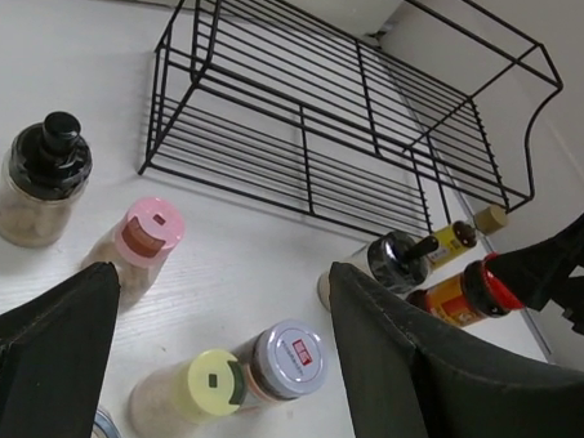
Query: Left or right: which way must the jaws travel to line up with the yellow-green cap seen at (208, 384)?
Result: left
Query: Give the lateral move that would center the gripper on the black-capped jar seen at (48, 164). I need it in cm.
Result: 13.4cm left
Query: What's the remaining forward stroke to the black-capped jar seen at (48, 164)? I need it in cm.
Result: approx. 18.0cm
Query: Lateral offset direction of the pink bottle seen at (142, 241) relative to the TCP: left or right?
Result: left
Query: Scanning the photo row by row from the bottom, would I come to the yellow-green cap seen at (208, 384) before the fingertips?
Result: yes
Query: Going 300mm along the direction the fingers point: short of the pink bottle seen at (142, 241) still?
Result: no
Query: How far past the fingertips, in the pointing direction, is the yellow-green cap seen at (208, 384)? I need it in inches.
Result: approx. 1.9in
